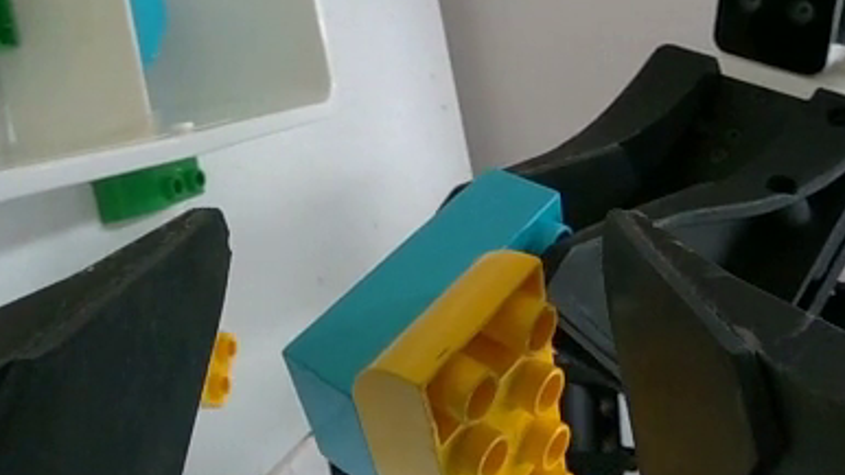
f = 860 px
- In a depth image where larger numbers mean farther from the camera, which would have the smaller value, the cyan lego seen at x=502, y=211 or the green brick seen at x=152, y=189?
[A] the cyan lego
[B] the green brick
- A
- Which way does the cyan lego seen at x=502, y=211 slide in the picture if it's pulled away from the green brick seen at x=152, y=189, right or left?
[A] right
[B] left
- A
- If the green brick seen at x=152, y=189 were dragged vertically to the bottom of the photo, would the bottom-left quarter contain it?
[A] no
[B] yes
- B
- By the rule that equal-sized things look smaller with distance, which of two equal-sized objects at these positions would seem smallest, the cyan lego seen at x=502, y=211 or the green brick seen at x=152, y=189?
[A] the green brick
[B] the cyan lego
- A
